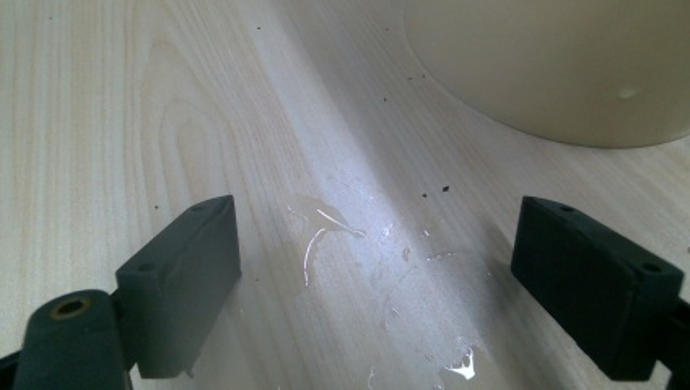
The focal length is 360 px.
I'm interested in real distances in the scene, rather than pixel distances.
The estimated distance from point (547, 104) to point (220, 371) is 12.5 centimeters.
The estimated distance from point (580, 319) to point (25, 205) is 15.8 centimeters.
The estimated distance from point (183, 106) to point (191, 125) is 1.1 centimeters.
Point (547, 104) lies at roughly 11.3 centimeters from the camera.
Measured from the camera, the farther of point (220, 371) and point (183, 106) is point (183, 106).
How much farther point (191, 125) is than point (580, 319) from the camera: 6.0 centimeters.
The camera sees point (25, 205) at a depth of 11.4 centimeters.
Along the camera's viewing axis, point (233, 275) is 10.0 centimeters out.
